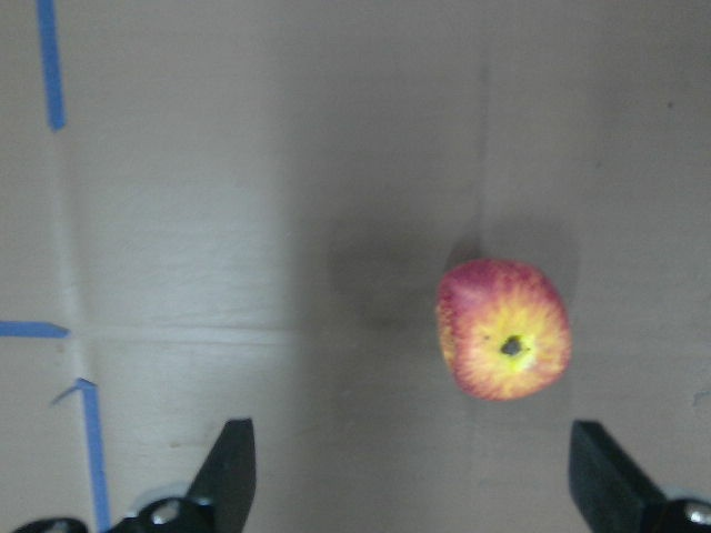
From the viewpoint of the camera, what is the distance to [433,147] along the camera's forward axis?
28.0 cm

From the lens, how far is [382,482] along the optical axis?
327mm

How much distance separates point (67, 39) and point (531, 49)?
0.244 m

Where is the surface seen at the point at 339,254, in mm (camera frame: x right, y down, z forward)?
(-15, -6, 296)

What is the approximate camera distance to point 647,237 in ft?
0.947

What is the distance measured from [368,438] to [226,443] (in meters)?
0.209

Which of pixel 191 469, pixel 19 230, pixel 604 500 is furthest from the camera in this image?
pixel 191 469

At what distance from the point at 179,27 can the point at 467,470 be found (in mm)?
304

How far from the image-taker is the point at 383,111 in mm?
277

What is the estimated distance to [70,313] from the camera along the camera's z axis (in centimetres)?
30.8

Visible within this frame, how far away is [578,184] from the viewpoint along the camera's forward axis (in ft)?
0.929

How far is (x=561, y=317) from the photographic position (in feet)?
0.805

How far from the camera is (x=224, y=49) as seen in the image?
0.890 ft

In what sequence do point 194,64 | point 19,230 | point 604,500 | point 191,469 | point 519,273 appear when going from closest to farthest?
point 604,500, point 519,273, point 194,64, point 19,230, point 191,469

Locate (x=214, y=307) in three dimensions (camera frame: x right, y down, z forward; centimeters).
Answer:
(-8.8, 2.4, 30.4)

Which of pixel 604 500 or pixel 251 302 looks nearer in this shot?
pixel 604 500

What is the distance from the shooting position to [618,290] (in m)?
0.296

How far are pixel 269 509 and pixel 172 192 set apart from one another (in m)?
0.208

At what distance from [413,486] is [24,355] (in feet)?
0.830

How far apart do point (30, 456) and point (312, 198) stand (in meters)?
0.248

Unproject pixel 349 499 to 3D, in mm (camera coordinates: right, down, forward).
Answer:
(-10, 149, 330)

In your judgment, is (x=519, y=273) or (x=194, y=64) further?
(x=194, y=64)

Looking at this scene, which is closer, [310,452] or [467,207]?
[467,207]
